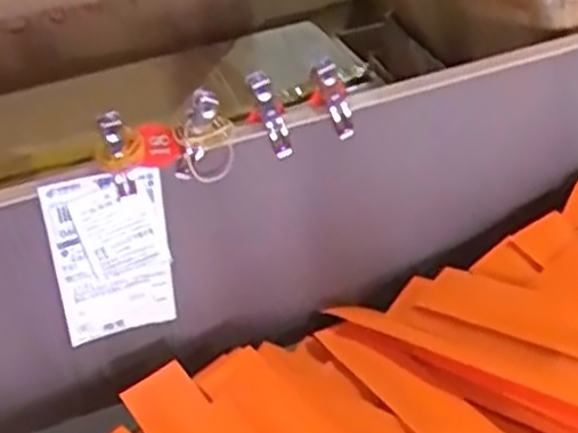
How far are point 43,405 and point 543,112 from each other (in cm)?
43.9

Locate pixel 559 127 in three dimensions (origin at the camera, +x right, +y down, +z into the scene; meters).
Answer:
(0.214, -0.071, 0.620)

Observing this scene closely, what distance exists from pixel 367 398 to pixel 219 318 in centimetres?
13.8

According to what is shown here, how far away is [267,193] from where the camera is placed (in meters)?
0.555

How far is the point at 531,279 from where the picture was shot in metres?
0.582

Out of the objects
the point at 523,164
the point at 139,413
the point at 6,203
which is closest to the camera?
the point at 6,203

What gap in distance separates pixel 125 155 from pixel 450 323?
0.264 m

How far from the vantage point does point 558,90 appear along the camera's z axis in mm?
599

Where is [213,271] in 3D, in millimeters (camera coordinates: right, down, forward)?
(-55, 41, 580)

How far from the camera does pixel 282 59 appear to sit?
0.911 metres

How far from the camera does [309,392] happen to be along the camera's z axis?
1.750 feet

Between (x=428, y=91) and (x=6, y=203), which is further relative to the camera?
(x=428, y=91)

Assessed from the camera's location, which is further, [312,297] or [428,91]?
[312,297]

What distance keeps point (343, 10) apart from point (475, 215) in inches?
58.87

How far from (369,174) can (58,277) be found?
0.230 meters

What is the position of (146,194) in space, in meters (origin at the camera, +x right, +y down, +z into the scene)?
(-0.094, -0.015, 0.523)

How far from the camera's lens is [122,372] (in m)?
0.599

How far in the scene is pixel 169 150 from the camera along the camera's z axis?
51.0cm

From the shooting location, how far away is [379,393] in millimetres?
530

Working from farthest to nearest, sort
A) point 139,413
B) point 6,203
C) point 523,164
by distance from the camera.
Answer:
point 523,164 → point 139,413 → point 6,203

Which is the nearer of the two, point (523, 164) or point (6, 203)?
point (6, 203)

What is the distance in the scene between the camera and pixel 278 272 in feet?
1.992

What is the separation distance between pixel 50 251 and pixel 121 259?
49mm
